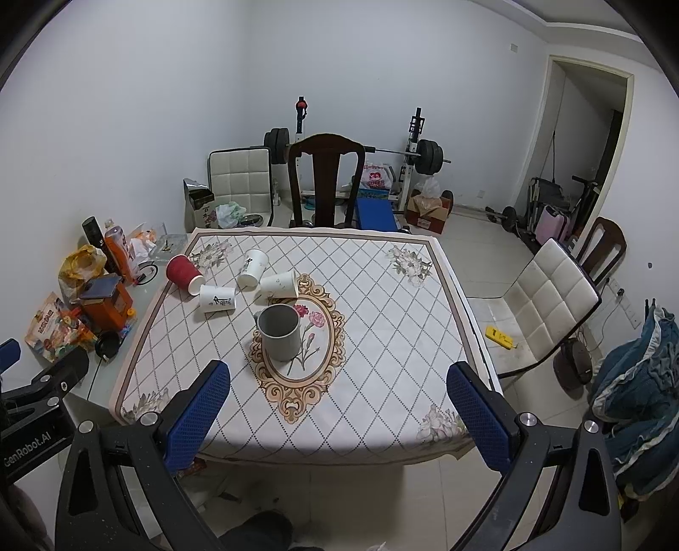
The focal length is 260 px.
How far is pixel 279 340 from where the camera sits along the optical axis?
0.466 meters

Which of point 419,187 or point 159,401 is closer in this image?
point 159,401

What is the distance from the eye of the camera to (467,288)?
5.884ft

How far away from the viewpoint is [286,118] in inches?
77.67

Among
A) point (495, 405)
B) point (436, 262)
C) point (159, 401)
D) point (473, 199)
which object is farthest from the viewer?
point (473, 199)

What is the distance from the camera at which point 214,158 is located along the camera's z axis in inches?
51.71

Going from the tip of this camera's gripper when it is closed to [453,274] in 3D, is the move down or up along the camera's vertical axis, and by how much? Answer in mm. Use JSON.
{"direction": "up", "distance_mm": 73}

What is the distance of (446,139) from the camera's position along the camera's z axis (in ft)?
6.961

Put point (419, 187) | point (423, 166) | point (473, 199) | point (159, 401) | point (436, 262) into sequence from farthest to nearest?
point (473, 199), point (419, 187), point (423, 166), point (436, 262), point (159, 401)

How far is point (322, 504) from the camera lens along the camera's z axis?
76.3 cm

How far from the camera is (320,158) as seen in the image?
49.74 inches

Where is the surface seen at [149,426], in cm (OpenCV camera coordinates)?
(-6.4, 4.7, 6.2)

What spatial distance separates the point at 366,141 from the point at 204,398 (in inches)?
99.81

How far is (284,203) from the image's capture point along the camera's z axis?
8.051ft

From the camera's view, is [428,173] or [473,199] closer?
[428,173]

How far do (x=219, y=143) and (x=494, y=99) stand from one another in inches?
99.20

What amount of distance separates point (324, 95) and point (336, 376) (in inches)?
89.72

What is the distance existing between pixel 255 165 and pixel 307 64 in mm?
1223

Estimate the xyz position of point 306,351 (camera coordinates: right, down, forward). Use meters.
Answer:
(-0.067, 0.139, 0.548)

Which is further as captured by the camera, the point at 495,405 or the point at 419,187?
the point at 419,187

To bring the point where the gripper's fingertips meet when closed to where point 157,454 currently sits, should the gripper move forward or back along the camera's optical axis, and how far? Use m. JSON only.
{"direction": "back", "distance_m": 0.078}

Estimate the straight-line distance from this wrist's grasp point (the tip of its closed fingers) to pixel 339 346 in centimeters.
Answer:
44.2

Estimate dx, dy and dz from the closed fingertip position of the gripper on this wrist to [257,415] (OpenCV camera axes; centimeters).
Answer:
(-15.2, 20.7, 30.6)

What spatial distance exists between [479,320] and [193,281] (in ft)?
3.596

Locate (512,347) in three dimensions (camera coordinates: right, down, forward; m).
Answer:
(0.741, 0.258, 0.908)

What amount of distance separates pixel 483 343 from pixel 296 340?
0.463 meters

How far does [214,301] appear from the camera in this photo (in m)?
0.565
